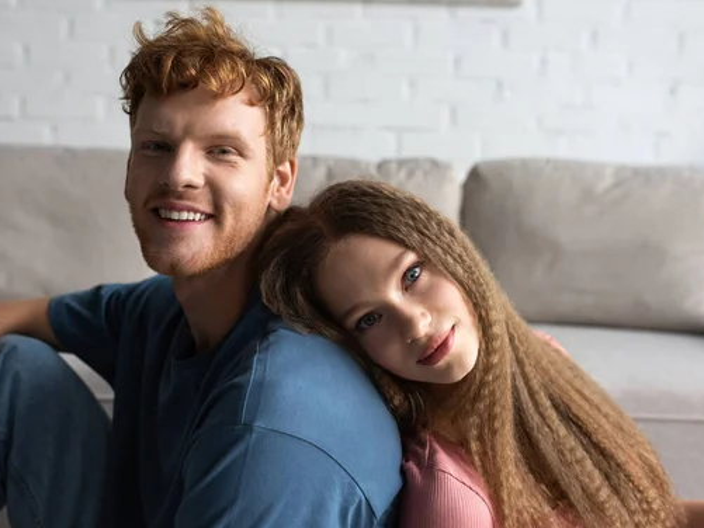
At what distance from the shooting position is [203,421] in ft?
3.27

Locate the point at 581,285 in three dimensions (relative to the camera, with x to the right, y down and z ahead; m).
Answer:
(0.53, 0.05, 2.26)

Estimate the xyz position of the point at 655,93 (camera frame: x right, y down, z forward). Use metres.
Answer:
(0.86, -0.48, 2.74)

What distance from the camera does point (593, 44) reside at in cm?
271

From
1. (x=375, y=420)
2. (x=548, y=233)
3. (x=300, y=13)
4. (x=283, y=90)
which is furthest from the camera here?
(x=300, y=13)

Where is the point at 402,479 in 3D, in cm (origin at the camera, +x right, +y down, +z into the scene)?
(5, 22, 100)

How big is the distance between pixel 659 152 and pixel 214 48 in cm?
192

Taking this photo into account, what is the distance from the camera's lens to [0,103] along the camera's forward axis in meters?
2.72

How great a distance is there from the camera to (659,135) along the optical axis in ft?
9.03

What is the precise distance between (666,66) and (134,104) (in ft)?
6.34

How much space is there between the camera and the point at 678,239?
2.27 m

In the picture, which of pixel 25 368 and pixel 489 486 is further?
pixel 25 368

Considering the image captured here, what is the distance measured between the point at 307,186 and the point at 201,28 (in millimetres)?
1095

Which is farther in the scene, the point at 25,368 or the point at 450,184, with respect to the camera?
the point at 450,184

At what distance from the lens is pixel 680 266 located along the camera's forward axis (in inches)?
88.9

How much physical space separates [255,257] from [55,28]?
1.79m

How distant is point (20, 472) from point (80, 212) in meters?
1.10

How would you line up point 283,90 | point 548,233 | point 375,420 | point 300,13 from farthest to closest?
point 300,13 > point 548,233 > point 283,90 > point 375,420

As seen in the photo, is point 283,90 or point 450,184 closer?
point 283,90

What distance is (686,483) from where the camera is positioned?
1744mm

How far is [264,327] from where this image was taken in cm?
105

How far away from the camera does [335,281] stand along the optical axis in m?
1.05

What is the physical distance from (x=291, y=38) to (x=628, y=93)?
96 cm
